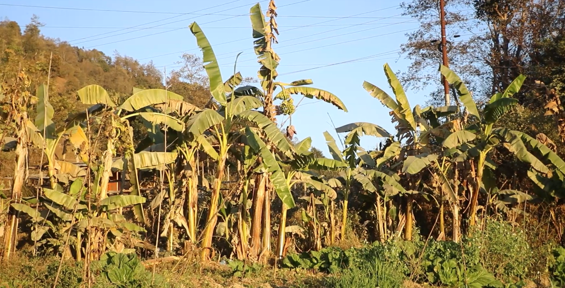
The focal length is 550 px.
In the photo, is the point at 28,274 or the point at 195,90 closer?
the point at 28,274

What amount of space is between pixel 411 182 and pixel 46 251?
26.8 feet

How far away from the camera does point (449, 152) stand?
11781 millimetres

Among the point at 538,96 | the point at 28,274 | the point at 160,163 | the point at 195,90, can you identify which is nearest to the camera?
the point at 28,274

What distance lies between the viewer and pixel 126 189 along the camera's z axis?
14.5 metres

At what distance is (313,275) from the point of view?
938 cm

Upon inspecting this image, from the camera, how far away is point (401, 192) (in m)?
12.4

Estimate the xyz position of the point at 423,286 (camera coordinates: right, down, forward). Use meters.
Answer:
(2.23, 2.26, 8.63)

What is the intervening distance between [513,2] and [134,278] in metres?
19.8

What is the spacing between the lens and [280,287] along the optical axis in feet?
28.8

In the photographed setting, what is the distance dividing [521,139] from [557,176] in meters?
1.29

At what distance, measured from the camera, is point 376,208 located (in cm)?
1320

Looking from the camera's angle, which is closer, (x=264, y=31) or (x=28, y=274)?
(x=28, y=274)

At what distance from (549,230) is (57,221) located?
10.5m

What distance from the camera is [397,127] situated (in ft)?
44.3

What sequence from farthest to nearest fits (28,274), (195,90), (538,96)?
(195,90) → (538,96) → (28,274)

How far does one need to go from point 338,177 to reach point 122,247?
5522 mm

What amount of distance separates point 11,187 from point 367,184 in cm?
739

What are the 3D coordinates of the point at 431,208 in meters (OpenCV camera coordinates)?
(3.79, 1.64, 13.92)

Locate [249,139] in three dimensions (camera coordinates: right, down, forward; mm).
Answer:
(-616, -85, 10156)

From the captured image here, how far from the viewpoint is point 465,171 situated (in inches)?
507

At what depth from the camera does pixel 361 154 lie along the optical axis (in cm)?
1316
